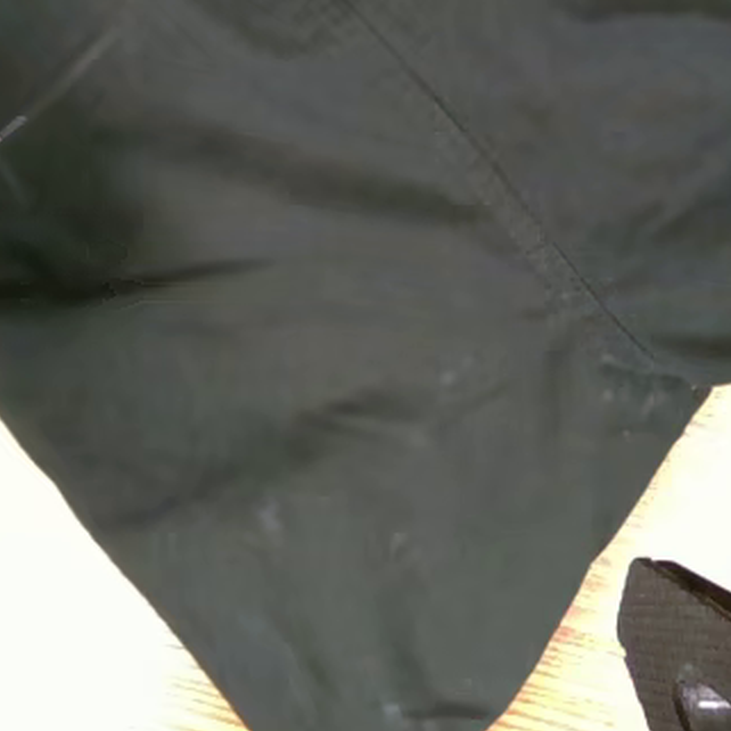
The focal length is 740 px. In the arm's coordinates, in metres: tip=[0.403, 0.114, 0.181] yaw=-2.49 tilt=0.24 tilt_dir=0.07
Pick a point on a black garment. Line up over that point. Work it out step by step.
Black garment: at (347, 196)
Where the gripper would land: (390, 269)
Gap right in the picture ~ -0.017 m
Gap up in the picture ~ 0.027 m
Picture right, in the arm's axes = (cos(yaw), sin(yaw)) = (cos(-2.49), sin(-2.49)) = (-0.795, -0.606)
Picture up, in the arm's axes = (-sin(yaw), cos(yaw)) = (0.606, -0.795)
Move = gap right * picture right + gap up * picture up = -0.017 * (-0.795, -0.606) + 0.027 * (0.606, -0.795) = (0.030, -0.011) m
Goal = tip + move = (0.403, 0.114) + (0.030, -0.011) = (0.433, 0.103) m
Distance to move = sqrt(0.030**2 + (-0.011)**2) = 0.032 m
Lined up already (within 0.02 m)? 0.032 >= 0.02, so no
